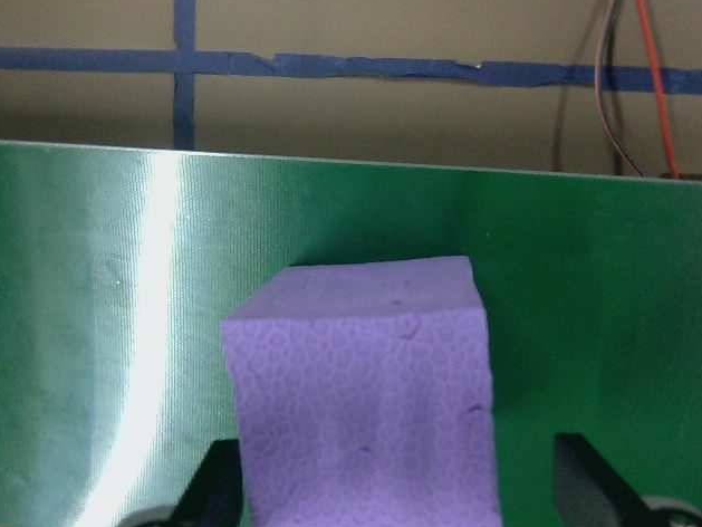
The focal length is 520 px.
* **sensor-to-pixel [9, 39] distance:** 24.8 centimeters
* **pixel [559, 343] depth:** 16.4 centimeters
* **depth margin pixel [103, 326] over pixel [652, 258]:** 2.5 centimeters
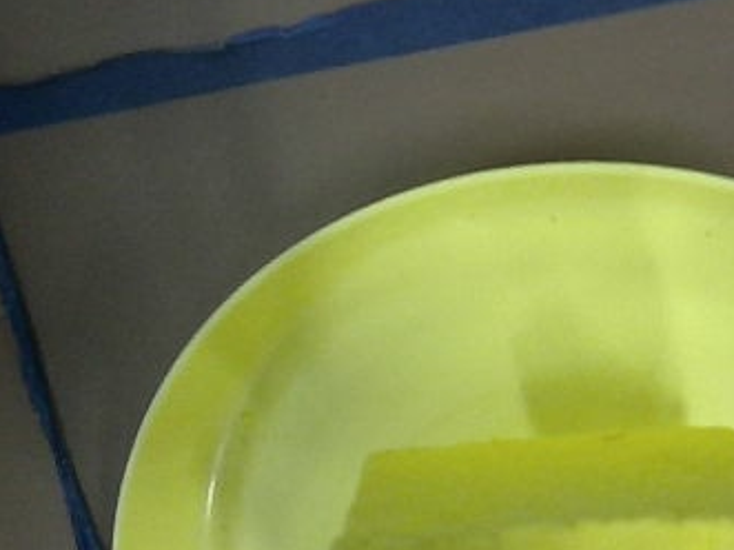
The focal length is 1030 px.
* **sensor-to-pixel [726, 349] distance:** 17.2 centimeters
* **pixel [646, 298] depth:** 17.3 centimeters
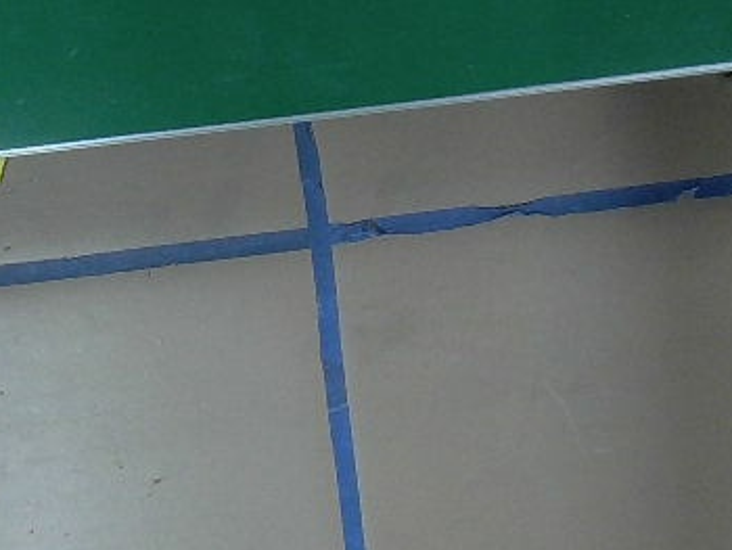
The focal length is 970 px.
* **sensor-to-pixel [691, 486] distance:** 50.7 centimeters
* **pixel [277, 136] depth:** 47.3 centimeters
